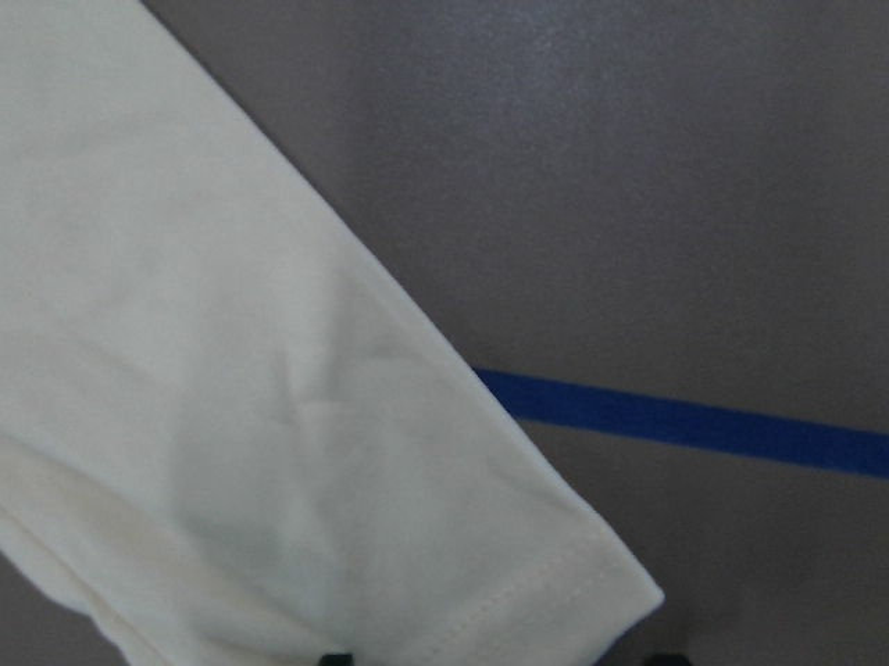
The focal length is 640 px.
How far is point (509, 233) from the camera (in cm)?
14.8
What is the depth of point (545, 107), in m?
0.147
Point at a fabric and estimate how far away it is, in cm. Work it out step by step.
Pixel: (260, 471)
Endpoints: (24, 572), (377, 263)
Size in the image = √((377 − 24)² + (572 − 263)²) = 469 px
True size ≈ 10.8 cm
Depth = focal length × true size / size in the image = 640 × 10.8 / 469 = 14.7 cm
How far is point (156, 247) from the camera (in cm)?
14.9
